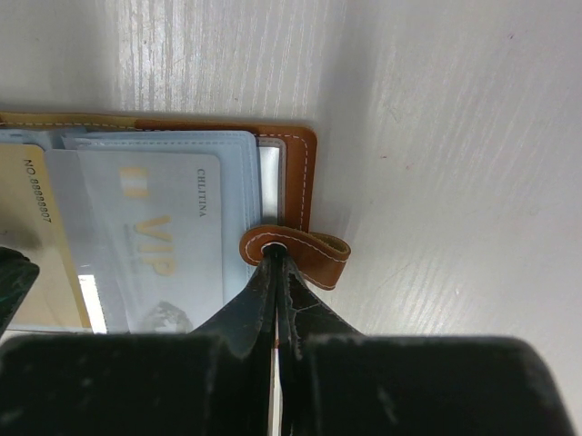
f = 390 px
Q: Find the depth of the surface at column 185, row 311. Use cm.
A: It's 15.8 centimeters away.
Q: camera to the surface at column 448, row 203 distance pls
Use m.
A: 0.140 meters.
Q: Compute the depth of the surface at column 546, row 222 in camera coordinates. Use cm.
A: The camera is 14.3 centimeters from the surface at column 546, row 222.
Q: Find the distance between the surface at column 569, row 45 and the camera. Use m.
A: The camera is 0.111 meters from the surface at column 569, row 45.
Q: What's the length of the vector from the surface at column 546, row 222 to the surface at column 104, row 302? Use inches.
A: Just about 6.7 inches.
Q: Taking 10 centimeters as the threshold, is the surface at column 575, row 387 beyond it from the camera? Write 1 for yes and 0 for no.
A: 1
